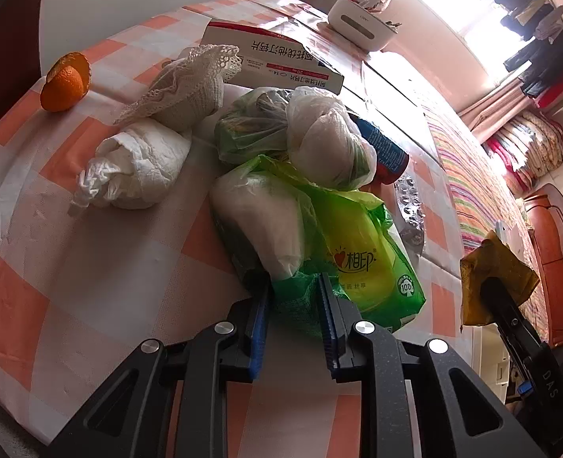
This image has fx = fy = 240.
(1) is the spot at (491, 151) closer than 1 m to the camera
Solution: No
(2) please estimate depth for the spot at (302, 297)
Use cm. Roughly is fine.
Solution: ~11 cm
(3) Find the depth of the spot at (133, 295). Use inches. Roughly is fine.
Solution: ~4 in
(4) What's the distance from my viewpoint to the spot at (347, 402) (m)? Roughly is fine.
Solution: ~0.12 m
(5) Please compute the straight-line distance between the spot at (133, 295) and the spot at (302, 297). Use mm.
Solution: ~83 mm
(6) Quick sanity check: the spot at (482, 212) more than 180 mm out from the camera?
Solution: Yes
